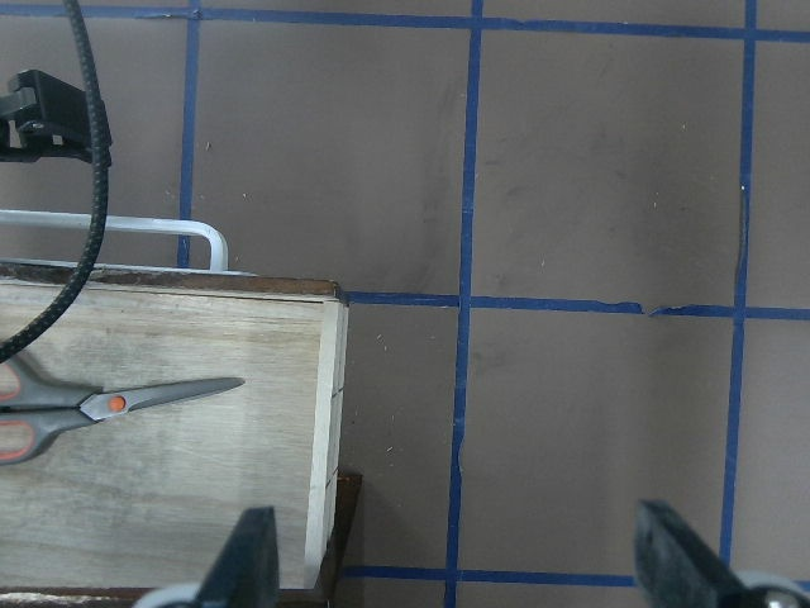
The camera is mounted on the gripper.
**Question:** The scissors @ 38,408 sideways from the fingers: how far?
**Answer:** 25.3 centimetres to the left

**Question:** How far is the scissors @ 38,408 in front of your fingers, counting only the gripper's forward direction?
**Answer:** 21.4 centimetres

